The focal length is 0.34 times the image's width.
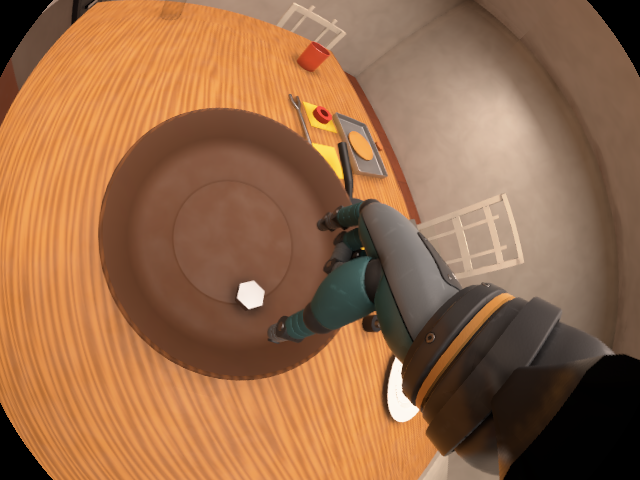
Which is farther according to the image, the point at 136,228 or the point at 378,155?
the point at 378,155

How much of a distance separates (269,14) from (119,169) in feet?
10.860

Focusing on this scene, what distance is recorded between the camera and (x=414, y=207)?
3001mm

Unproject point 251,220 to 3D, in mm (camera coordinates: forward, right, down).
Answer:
(344, -113, -32)

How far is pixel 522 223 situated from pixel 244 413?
3.167m

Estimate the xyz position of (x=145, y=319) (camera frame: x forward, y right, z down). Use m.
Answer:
(0.161, -0.180, 0.082)

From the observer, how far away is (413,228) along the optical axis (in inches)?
4.39

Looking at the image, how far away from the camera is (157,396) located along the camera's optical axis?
7.01 inches

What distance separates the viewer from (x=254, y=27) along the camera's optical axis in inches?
20.42

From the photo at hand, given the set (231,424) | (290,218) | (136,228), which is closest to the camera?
(136,228)

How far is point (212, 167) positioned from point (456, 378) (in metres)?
0.373

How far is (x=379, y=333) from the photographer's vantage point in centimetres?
47.3

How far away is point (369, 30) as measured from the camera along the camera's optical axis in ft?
7.311

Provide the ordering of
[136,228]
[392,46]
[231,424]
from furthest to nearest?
[392,46] > [231,424] > [136,228]

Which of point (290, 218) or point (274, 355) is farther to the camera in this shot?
point (290, 218)

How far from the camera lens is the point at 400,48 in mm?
2533

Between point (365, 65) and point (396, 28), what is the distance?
0.998 m

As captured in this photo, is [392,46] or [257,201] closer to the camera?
[257,201]

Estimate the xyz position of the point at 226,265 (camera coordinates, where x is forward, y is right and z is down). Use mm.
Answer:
(298, -138, 38)

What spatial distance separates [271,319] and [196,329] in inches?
4.45

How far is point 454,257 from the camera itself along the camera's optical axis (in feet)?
8.789

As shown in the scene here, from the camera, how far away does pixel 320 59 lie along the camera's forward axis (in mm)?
566

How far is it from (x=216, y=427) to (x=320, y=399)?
0.197 m
